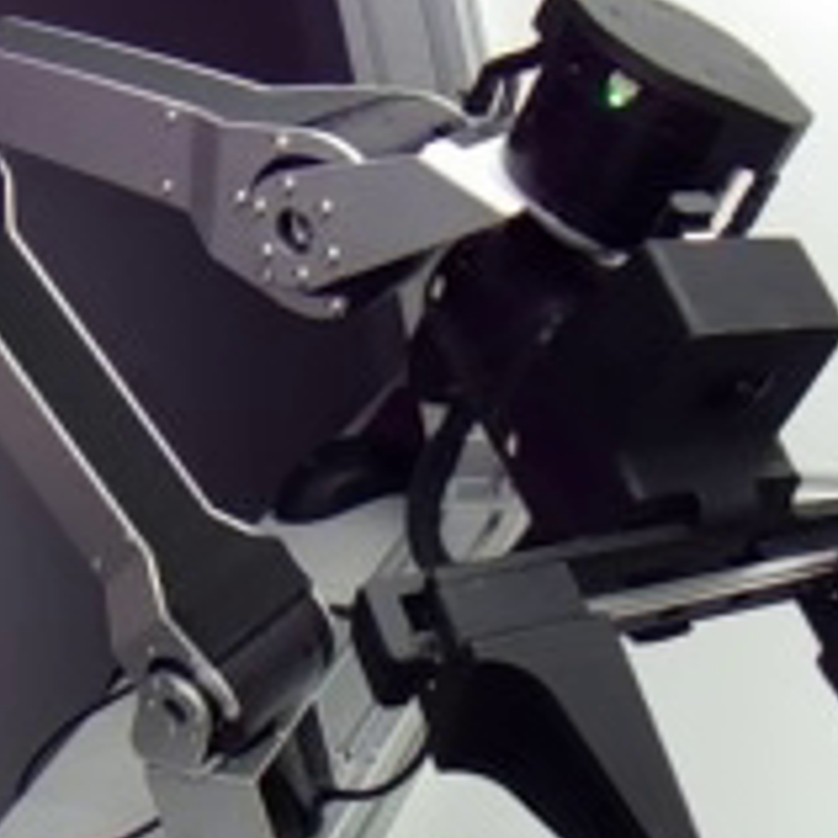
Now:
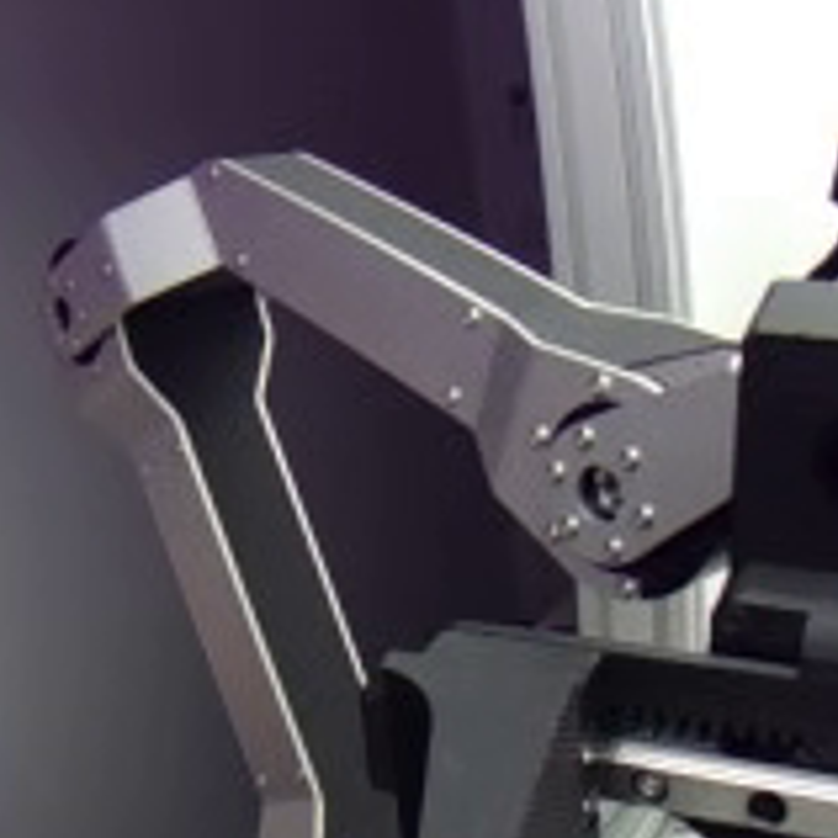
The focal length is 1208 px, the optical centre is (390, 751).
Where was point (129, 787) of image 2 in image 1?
[15, 602]
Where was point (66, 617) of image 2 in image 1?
out of view
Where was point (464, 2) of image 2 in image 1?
out of view
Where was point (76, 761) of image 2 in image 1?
out of view
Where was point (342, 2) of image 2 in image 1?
out of view
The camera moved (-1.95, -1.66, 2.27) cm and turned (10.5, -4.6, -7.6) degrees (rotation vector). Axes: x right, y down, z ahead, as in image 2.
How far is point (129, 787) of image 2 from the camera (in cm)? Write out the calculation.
Match in image 1: (15, 602)
Lens distortion: too large to triangulate
Estimated depth ≈ 191.1 cm
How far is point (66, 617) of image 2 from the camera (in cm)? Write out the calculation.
Match in image 1: out of view, so can't triangulate
Estimated depth ≈ 174.3 cm
